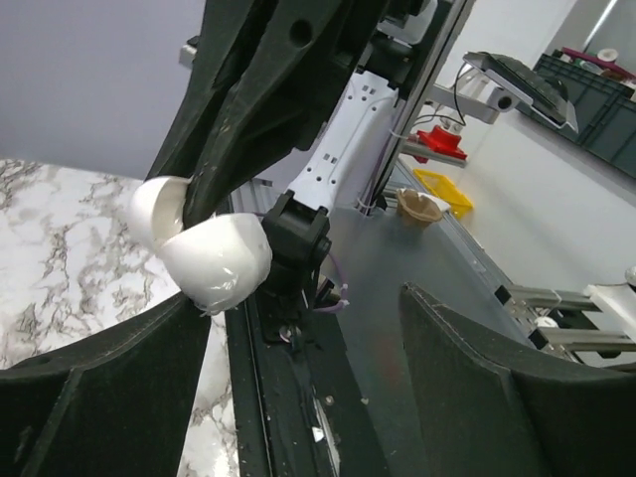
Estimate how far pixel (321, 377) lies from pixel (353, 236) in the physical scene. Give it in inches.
About 13.8 inches

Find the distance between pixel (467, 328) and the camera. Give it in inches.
About 3.9 inches

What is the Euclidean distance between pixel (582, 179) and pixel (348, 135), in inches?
About 83.4 inches

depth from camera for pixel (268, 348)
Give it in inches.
About 18.9 inches

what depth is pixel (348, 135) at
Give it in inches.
About 18.8 inches

